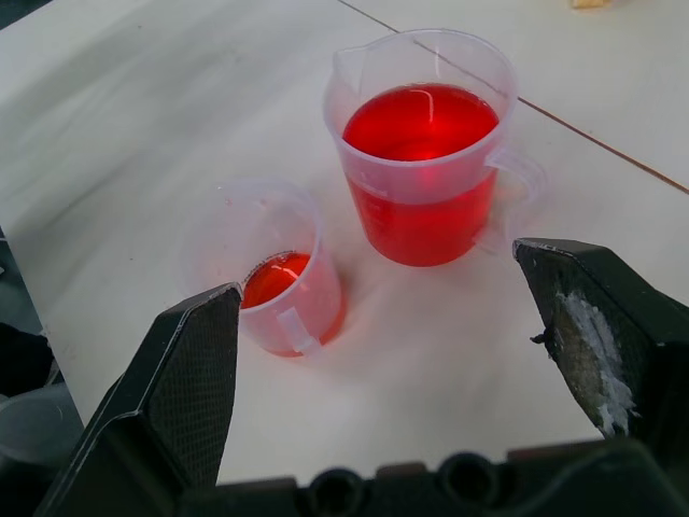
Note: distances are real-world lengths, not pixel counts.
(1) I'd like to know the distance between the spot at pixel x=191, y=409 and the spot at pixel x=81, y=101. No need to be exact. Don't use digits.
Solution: Forty-six centimetres.
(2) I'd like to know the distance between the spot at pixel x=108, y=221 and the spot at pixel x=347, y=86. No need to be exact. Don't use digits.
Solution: Twenty-three centimetres.
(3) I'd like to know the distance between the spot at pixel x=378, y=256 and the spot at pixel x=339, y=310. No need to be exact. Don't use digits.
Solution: Four centimetres.
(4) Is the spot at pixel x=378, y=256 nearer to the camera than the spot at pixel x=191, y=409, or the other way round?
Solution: The spot at pixel x=191, y=409.
